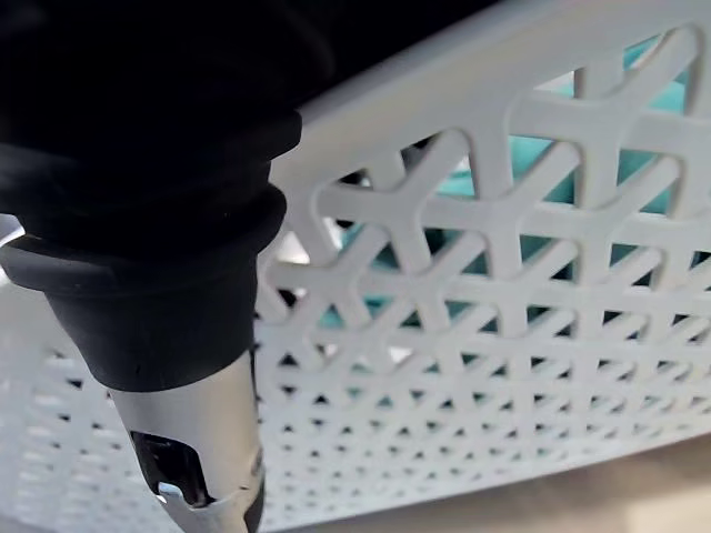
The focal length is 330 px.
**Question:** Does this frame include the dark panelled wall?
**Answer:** No

**Question:** Find the lattice wall. Give the pixel, then the depth in centimetres. If it isn't there, say "N/A".
**Answer:** [478, 332], 13.7 cm

**Question:** Distance of the point at [624, 349] from the lens, in centimetres?
**Answer:** About 13.4 cm

